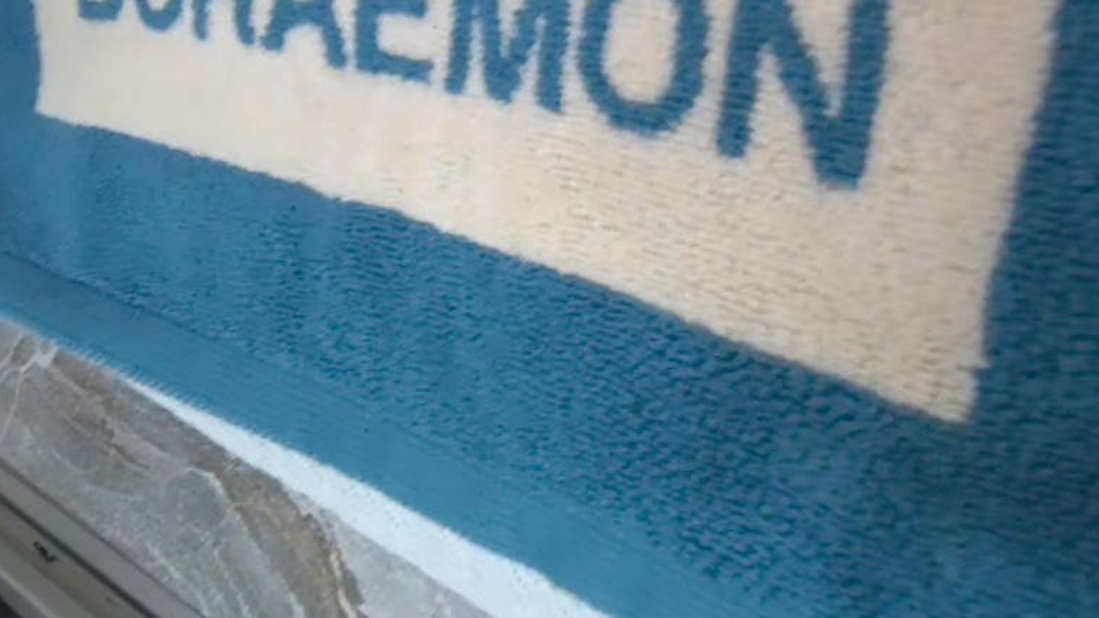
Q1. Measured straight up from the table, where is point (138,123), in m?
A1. around 0.015 metres

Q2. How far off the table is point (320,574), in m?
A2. around 0.000 metres

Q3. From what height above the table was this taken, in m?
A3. around 0.138 metres

